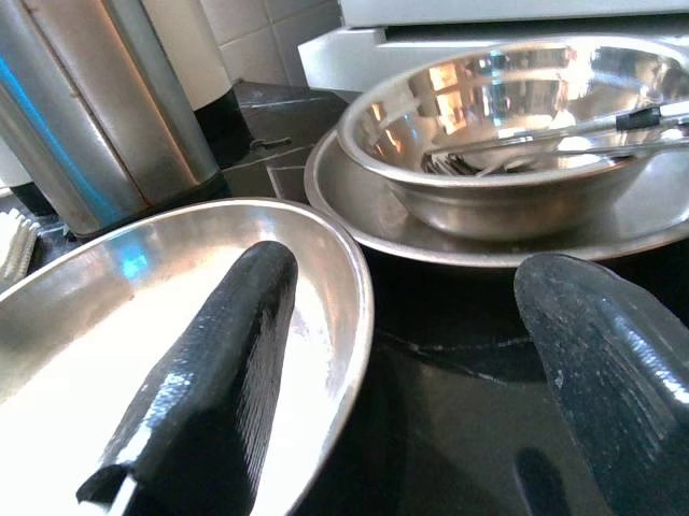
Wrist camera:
viewer distance to pixel 70,362:
7.4 in.
pixel 620,319–pixel 544,54 distance:
7.4 in.
camera distance pixel 544,54 minus pixel 433,192:
1.8 in.
true distance pixel 70,362 to pixel 575,211:
8.5 in.
pixel 575,211/pixel 596,387 farther from lens:
Pixel 575,211.
lens-to-pixel 265,388 distance:
2.9 in.
